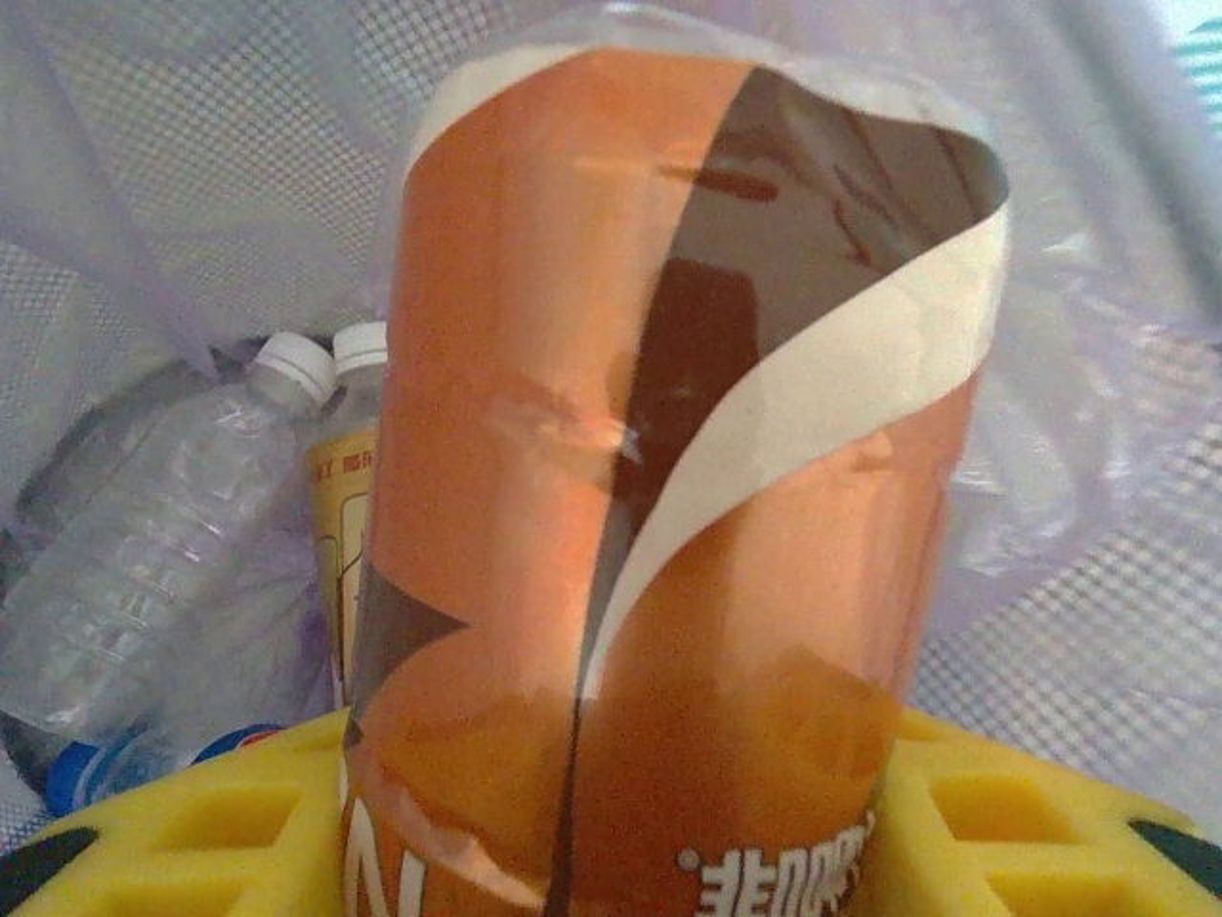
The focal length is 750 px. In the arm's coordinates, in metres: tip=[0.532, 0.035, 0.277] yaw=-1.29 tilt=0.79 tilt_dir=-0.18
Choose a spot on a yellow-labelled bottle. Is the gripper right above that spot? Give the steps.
Yellow-labelled bottle: at (350, 501)
Spot straight below the gripper: (606, 744)
Offset right in the image ≈ -0.014 m
Offset up in the image ≈ 0.061 m
Image right, in the arm's axes = (cos(yaw), sin(yaw)) = (cos(-1.29), sin(-1.29)) = (0.277, -0.961)
Image up, in the arm's axes = (-sin(yaw), cos(yaw)) = (0.961, 0.277)
Move = offset right × image right + offset up × image up = -0.014 × (0.277, -0.961) + 0.061 × (0.961, 0.277) = (0.055, 0.030) m
Target = tip + move = (0.532, 0.035) + (0.055, 0.030) = (0.587, 0.065) m
Distance to move = √(0.055² + 0.030²) = 0.063 m
Lined up (within 0.02 m)? 0.063 ≥ 0.02, so no
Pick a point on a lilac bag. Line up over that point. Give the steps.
Lilac bag: at (1068, 421)
Spot straight below the gripper: (606, 744)
Offset right in the image ≈ 0.072 m
Offset up in the image ≈ 0.046 m
Image right, in the arm's axes = (cos(yaw), sin(yaw)) = (cos(-1.29), sin(-1.29)) = (0.277, -0.961)
Image up, in the arm's axes = (-sin(yaw), cos(yaw)) = (0.961, 0.277)
Move = offset right × image right + offset up × image up = 0.072 × (0.277, -0.961) + 0.046 × (0.961, 0.277) = (0.064, -0.056) m
Target = tip + move = (0.532, 0.035) + (0.064, -0.056) = (0.596, -0.021) m
Distance to move = √(0.064² + (-0.056)²) = 0.085 m
Lined up already (within 0.02 m)? 0.085 ≥ 0.02, so no
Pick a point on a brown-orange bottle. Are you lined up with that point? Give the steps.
Brown-orange bottle: at (669, 495)
Spot straight below the gripper: (606, 744)
Offset right in the image ≈ -0.014 m (as if seen from straight overhead; perspective puts the point's pixel right of the landing spot)
Offset up in the image ≈ 0.024 m
Image right, in the arm's axes = (cos(yaw), sin(yaw)) = (cos(-1.29), sin(-1.29)) = (0.277, -0.961)
Image up, in the arm's axes = (-sin(yaw), cos(yaw)) = (0.961, 0.277)
Move = offset right × image right + offset up × image up = -0.014 × (0.277, -0.961) + 0.024 × (0.961, 0.277) = (0.019, 0.020) m
Target = tip + move = (0.532, 0.035) + (0.019, 0.020) = (0.551, 0.055) m
Distance to move = √(0.019² + 0.020²) = 0.028 m
Lined up (within 0.02 m)? 0.028 ≥ 0.02, so no
